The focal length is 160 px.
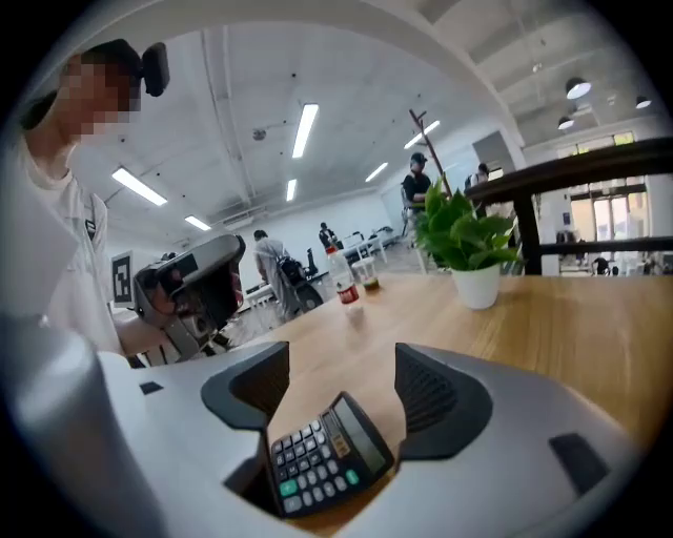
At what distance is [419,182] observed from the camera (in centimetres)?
193.7

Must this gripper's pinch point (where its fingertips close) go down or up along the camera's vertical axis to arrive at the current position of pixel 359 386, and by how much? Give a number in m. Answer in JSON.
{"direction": "down", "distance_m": 0.142}

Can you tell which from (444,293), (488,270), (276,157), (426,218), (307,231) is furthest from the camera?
(307,231)

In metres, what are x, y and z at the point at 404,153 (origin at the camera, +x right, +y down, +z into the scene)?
(2.436, -4.364, 5.000)

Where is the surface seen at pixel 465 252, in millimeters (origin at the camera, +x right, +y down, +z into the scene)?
(235, -31, 252)

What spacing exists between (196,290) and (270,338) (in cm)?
44.5

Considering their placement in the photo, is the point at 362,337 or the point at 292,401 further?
the point at 362,337

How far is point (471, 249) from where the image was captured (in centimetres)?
24.7

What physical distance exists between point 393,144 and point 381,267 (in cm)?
476.4

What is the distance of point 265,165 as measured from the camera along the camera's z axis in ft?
12.135

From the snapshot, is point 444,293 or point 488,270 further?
point 444,293

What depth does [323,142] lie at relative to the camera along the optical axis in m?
3.761

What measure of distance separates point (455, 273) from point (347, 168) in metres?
6.969

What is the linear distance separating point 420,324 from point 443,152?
6.255 meters

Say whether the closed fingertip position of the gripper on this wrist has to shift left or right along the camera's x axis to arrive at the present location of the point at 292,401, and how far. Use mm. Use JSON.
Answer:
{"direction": "left", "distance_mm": 77}

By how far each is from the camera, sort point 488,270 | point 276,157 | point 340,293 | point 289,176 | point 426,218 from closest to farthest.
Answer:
point 488,270 → point 426,218 → point 340,293 → point 276,157 → point 289,176

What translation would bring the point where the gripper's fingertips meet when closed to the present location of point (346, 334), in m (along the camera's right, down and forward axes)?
(0.024, 0.118, 0.290)

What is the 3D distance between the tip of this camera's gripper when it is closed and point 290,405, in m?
0.235

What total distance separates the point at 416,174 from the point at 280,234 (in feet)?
16.462

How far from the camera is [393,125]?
3737mm

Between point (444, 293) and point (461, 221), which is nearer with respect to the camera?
point (461, 221)

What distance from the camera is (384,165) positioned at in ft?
16.753

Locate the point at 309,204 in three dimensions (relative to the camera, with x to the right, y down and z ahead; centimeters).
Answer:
(-119.9, -258.1, 600.5)

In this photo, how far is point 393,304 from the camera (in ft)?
1.499

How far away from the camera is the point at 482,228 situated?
0.228 metres

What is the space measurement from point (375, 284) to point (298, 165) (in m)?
5.246

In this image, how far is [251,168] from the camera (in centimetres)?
352.6
